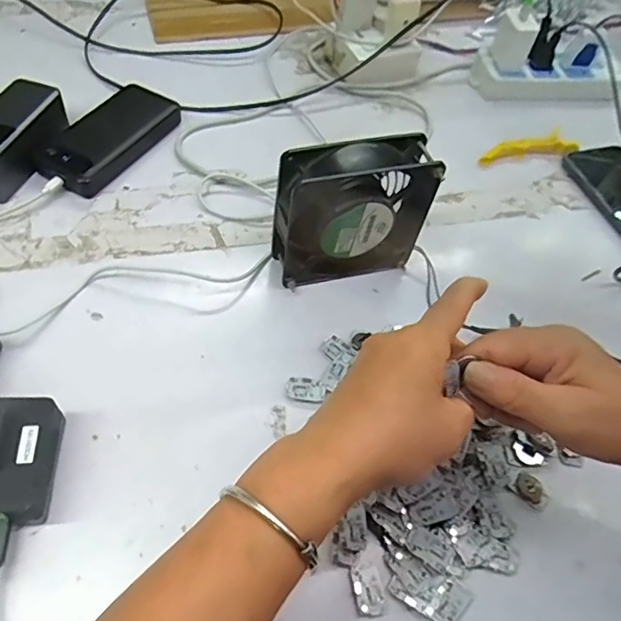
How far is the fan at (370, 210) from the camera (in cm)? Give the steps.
Edge pixels: (277, 180), (442, 180)
Real span ≈ 13.6 cm
Span in the image = 442 - 277 = 165 px
Focal length ≈ 530 px
Distance from the camera = focal length × real span / span in the image = 530 × 13.6 / 165 = 43.7 cm
